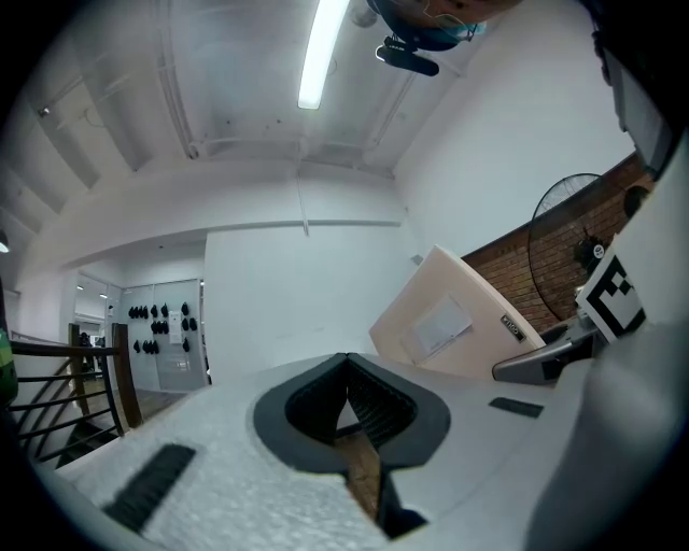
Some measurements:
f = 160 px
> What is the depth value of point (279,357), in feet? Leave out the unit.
4.0
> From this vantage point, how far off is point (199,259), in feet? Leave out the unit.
8.0
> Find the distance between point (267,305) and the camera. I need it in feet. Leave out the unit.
4.4
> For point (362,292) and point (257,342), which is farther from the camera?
point (362,292)
